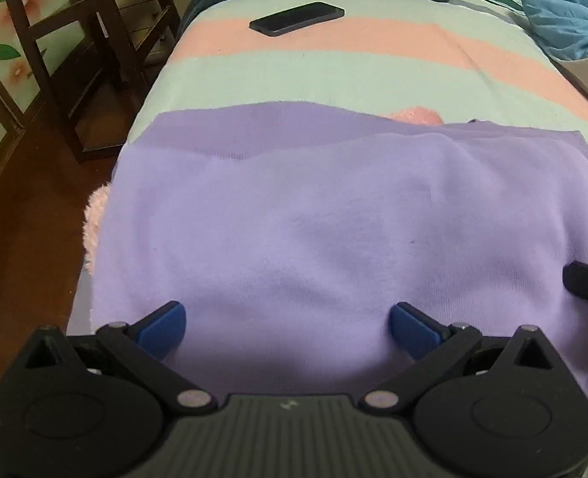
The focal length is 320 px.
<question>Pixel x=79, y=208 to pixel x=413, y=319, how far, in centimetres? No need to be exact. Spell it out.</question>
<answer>One hundred twenty-six centimetres</answer>
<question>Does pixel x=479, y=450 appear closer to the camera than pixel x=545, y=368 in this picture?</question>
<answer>Yep</answer>
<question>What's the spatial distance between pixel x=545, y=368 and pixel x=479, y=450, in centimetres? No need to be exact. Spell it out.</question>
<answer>Four centimetres</answer>
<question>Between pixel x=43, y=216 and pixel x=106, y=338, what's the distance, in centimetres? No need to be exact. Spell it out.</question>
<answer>One hundred thirty-four centimetres</answer>
